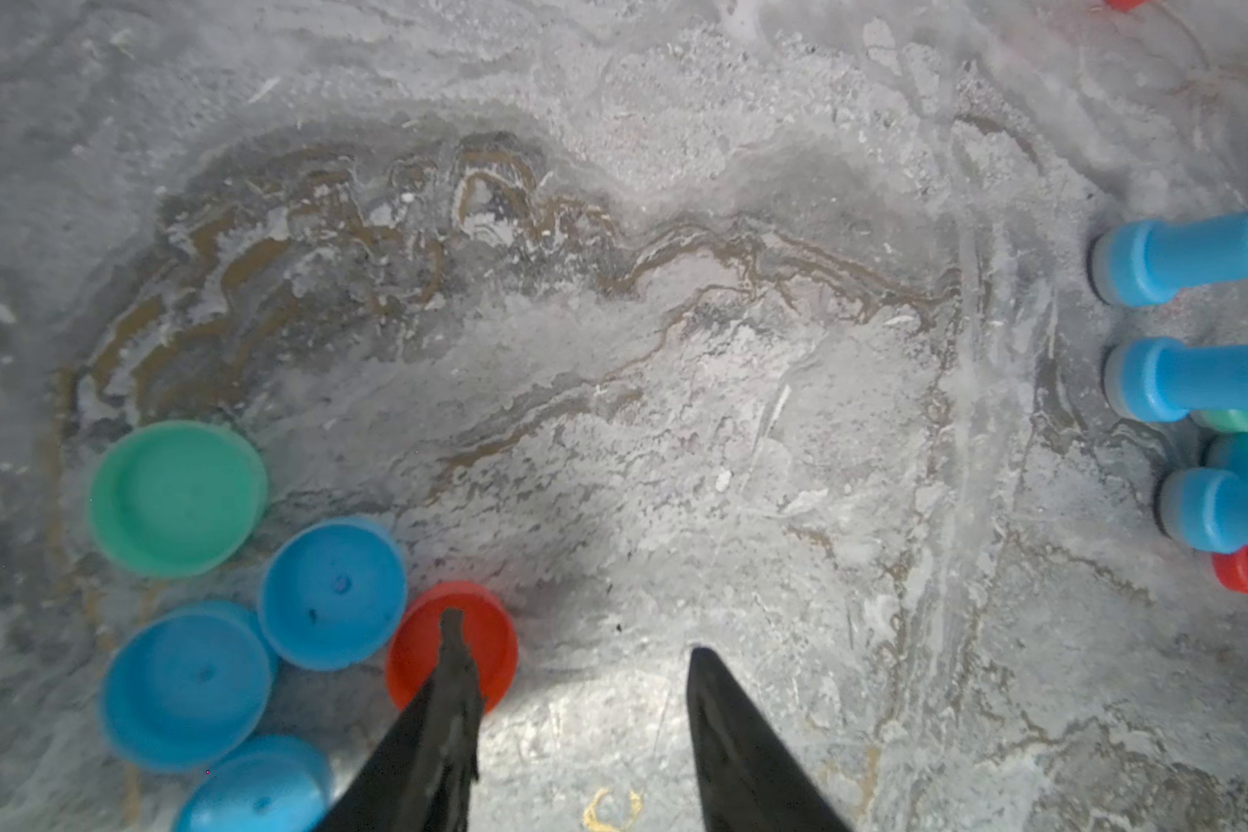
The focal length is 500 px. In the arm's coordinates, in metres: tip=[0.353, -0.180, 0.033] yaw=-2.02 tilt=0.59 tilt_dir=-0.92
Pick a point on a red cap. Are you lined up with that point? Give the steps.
Red cap: at (490, 635)
Spot straight below the gripper: (554, 630)
Offset right in the picture ~ -0.015 m
Offset up in the picture ~ 0.003 m
Picture right, in the arm's axes = (cos(yaw), sin(yaw)) = (cos(-2.02), sin(-2.02)) = (-0.434, -0.901)
Picture up, in the arm's axes = (-sin(yaw), cos(yaw)) = (0.901, -0.434)
Move = offset right * picture right + offset up * picture up = -0.015 * (-0.434, -0.901) + 0.003 * (0.901, -0.434) = (0.009, 0.012) m
Goal = tip + move = (0.353, -0.180) + (0.009, 0.012) = (0.362, -0.168) m
Distance to move = sqrt(0.009**2 + 0.012**2) = 0.015 m
Lined up (within 0.02 m)? 0.015 < 0.02, so yes
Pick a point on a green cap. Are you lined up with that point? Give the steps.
Green cap: at (182, 480)
Spot straight below the gripper: (554, 630)
Offset right in the picture ~ -0.071 m
Offset up in the picture ~ 0.035 m
Picture right, in the arm's axes = (cos(yaw), sin(yaw)) = (cos(-2.02), sin(-2.02)) = (-0.434, -0.901)
Picture up, in the arm's axes = (-sin(yaw), cos(yaw)) = (0.901, -0.434)
Move = offset right * picture right + offset up * picture up = -0.071 * (-0.434, -0.901) + 0.035 * (0.901, -0.434) = (0.062, 0.049) m
Goal = tip + move = (0.353, -0.180) + (0.062, 0.049) = (0.415, -0.131) m
Distance to move = sqrt(0.062**2 + 0.049**2) = 0.079 m
Lined up (within 0.02 m)? 0.079 >= 0.02, so no
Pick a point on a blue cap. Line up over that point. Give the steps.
Blue cap: at (191, 676)
Spot straight below the gripper: (554, 630)
Offset right in the picture ~ -0.069 m
Offset up in the picture ~ 0.001 m
Picture right, in the arm's axes = (cos(yaw), sin(yaw)) = (cos(-2.02), sin(-2.02)) = (-0.434, -0.901)
Picture up, in the arm's axes = (-sin(yaw), cos(yaw)) = (0.901, -0.434)
Move = offset right * picture right + offset up * picture up = -0.069 * (-0.434, -0.901) + 0.001 * (0.901, -0.434) = (0.031, 0.062) m
Goal = tip + move = (0.353, -0.180) + (0.031, 0.062) = (0.384, -0.118) m
Distance to move = sqrt(0.031**2 + 0.062**2) = 0.069 m
Lined up before moving (within 0.02 m)? 0.069 >= 0.02, so no
